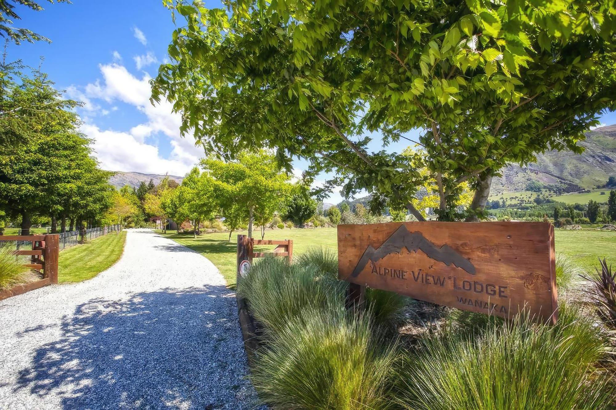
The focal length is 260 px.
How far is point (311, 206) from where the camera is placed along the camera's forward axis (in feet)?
182

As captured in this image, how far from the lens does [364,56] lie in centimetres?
248

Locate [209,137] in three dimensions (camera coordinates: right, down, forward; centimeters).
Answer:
(-168, -115, 443)

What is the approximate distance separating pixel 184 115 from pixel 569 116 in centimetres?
481

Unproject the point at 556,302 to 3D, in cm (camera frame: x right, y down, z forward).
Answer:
(193, 76, 202)

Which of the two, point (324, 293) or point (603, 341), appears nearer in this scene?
point (603, 341)

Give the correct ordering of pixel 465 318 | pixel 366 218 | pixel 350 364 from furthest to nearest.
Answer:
pixel 366 218, pixel 465 318, pixel 350 364

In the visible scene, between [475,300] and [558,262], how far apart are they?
195 inches

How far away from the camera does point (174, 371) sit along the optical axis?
328cm

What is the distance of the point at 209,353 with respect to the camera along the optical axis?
371 cm

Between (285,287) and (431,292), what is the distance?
2.03 meters

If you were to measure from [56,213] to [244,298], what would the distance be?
24.3 metres

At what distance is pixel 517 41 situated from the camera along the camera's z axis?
144 centimetres

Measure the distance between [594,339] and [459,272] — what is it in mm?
1227

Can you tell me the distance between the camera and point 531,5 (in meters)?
1.21

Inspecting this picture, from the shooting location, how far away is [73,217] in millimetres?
25922

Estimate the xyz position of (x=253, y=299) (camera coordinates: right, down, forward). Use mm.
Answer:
(-951, 1649, 4547)

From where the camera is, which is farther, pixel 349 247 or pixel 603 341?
pixel 349 247

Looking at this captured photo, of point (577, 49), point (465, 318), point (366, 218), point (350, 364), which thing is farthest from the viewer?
point (366, 218)

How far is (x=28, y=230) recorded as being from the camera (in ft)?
59.4

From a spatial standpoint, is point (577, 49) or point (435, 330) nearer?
point (577, 49)

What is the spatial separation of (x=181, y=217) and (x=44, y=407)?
34340mm

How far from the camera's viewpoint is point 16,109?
34.5 feet
